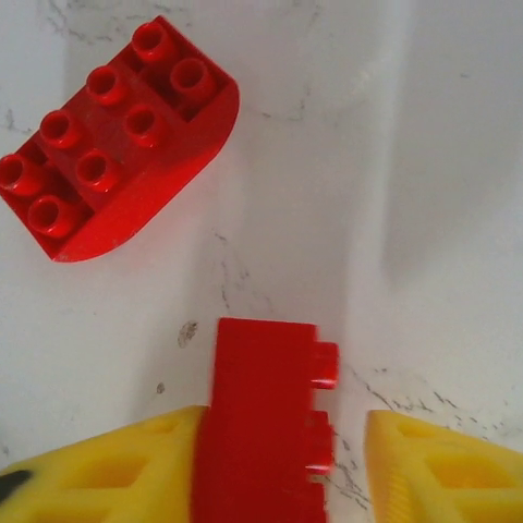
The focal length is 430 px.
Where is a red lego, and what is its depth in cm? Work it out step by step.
Pixel: (108, 157)
Opposite edges: (73, 96), (170, 198)
Span in pixels = sqrt((170 - 73)^2 + (198 - 96)^2) = 141 px
Physical span: about 3.5 cm
Depth = focal length * physical span / span in pixels = 430 * 3.5 / 141 = 10.7 cm
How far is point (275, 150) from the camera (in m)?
0.121
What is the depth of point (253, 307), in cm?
11.4
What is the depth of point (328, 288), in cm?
11.2
